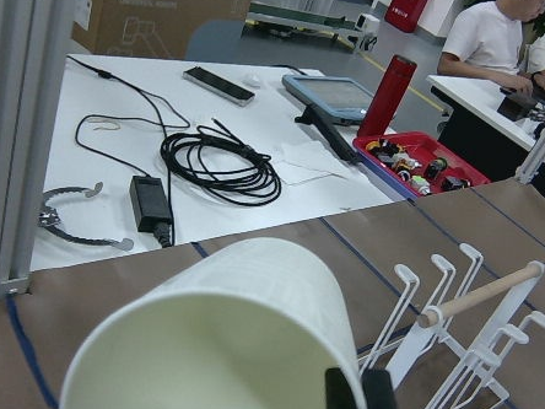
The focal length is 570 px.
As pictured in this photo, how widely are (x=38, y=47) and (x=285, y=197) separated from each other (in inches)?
26.52

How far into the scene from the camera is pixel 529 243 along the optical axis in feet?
3.612

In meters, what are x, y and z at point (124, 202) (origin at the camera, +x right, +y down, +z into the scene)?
(-0.228, -0.004, 0.906)

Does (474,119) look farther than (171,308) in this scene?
Yes

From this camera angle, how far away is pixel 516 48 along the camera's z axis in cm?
262.4

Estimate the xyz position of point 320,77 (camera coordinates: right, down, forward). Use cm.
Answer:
(13.8, -35.9, 160.6)

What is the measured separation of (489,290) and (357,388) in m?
0.474

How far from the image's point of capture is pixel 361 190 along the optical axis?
3.938ft

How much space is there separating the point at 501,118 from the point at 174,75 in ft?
4.133

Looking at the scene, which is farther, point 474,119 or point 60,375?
point 474,119

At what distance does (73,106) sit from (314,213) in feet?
1.606

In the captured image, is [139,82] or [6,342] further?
[139,82]

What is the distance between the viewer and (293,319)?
0.475 feet

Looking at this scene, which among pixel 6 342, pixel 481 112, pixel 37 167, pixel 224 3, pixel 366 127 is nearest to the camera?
pixel 37 167

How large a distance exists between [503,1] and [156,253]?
2429 millimetres

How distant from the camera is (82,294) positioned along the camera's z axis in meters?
0.627

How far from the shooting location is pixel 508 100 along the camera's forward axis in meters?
2.074

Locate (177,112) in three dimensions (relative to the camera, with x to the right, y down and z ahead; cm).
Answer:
(-19.6, -19.2, 120.4)

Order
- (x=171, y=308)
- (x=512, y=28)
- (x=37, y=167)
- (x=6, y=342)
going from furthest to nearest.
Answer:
(x=512, y=28) > (x=6, y=342) > (x=37, y=167) > (x=171, y=308)

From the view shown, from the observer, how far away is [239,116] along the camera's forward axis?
1294mm

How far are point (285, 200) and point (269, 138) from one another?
23.2 cm

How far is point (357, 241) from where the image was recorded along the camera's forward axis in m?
0.894

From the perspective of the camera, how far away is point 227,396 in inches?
8.45
